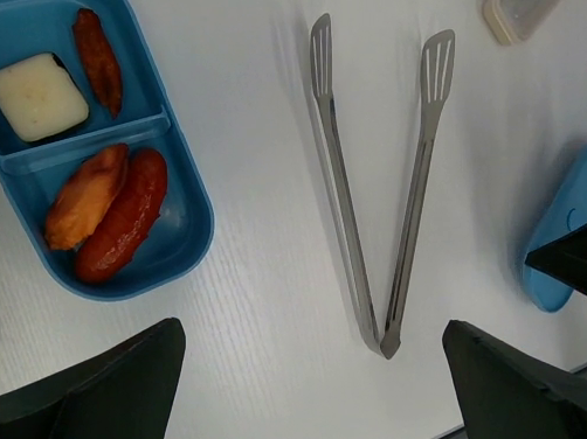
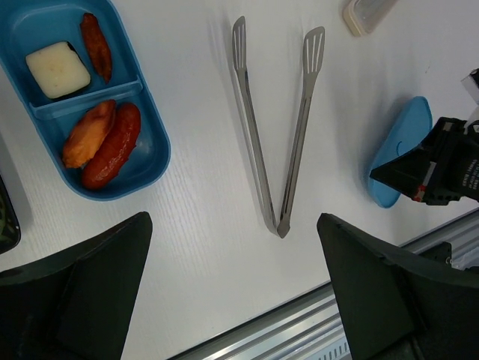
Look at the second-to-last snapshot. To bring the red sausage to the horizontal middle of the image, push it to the right.
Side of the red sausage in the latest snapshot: left.
